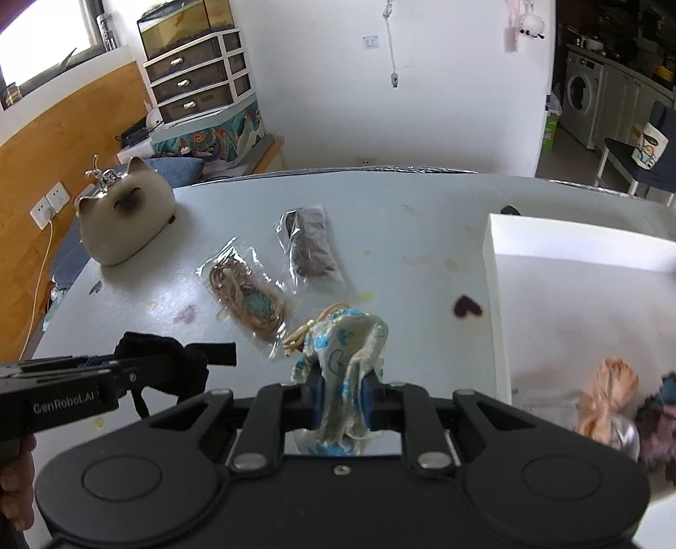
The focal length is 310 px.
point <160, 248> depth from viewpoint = 0.411 m.
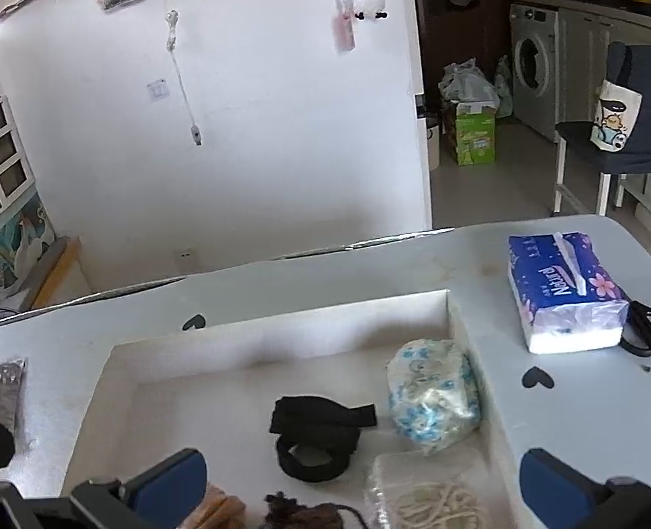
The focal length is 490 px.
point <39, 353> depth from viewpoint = 0.543 m.
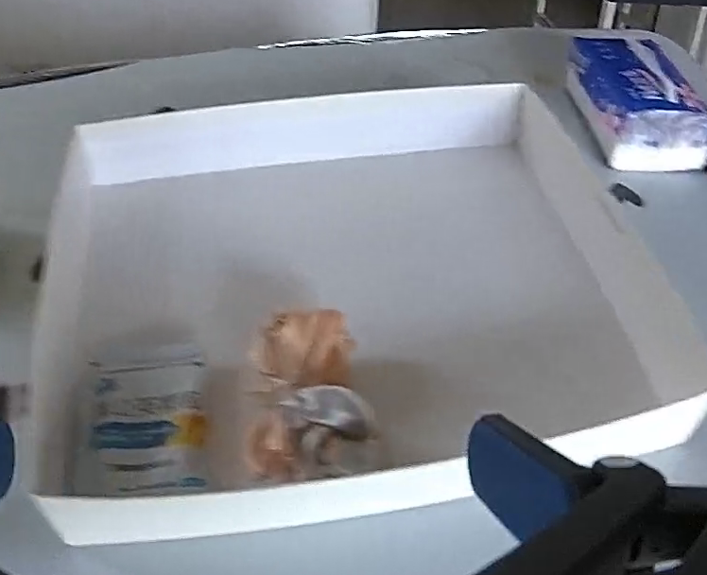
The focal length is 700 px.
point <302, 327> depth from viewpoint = 0.345 m.
